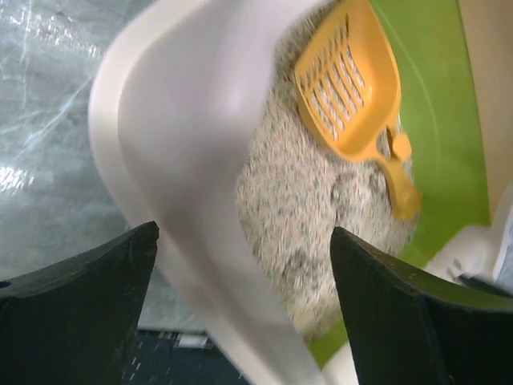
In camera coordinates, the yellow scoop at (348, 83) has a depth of 27.6 centimeters.
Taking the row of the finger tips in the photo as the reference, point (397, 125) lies above it.
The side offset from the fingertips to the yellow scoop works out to 8.6 centimeters right.
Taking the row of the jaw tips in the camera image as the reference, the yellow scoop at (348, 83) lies above it.
